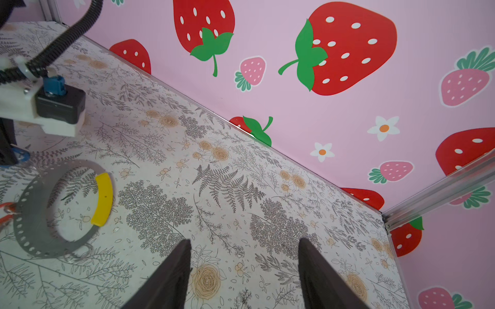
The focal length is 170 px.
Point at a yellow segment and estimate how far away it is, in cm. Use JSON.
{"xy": [105, 190], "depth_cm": 27.1}
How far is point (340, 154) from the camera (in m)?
0.481
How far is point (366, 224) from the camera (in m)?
0.443
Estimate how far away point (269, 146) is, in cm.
53.4
